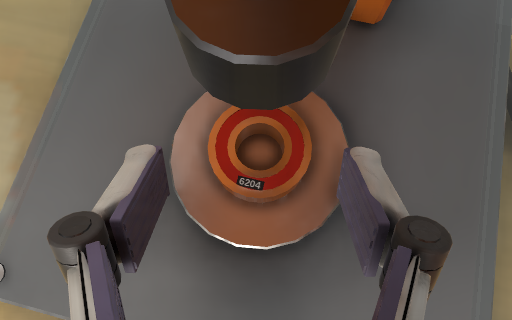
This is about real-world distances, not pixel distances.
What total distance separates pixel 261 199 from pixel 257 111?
0.134 ft

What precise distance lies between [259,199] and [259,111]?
4.1cm

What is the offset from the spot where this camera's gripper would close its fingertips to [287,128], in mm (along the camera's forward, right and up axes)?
(21, 16, 24)

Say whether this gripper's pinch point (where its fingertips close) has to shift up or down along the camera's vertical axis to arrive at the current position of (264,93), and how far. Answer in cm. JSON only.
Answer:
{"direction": "up", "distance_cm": 2.2}

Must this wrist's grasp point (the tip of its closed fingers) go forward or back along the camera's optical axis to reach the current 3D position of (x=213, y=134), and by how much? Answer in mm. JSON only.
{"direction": "forward", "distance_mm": 20}

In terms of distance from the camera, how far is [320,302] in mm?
170

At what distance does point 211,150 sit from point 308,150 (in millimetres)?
44

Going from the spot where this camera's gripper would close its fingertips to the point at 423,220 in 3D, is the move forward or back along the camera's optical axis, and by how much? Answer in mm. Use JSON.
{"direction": "back", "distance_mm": 37}

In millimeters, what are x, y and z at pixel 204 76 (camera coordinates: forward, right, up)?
(66, -10, 16)

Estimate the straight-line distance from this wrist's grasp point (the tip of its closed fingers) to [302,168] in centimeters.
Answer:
2.7

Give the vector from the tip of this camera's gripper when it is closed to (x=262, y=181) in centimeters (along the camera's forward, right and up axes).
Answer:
(1.5, 0.4, 0.0)

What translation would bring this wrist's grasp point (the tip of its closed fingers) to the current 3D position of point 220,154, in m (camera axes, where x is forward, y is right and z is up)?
(0.018, -0.015, 0.012)

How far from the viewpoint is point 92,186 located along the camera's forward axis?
0.19 meters

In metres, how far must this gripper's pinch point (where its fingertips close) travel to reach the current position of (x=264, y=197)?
0.01

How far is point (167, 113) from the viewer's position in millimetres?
196

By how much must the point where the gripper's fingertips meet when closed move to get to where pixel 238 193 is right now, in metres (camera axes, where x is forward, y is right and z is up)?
(0.013, -0.006, -0.005)

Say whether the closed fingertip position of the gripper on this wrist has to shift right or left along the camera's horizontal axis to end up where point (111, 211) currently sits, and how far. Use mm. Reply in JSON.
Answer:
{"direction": "left", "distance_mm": 43}

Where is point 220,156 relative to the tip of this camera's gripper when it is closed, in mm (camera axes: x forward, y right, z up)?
(18, -15, 11)

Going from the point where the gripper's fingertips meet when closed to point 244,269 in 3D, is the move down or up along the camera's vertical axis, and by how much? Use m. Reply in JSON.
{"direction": "down", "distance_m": 0.047}

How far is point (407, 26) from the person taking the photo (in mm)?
209
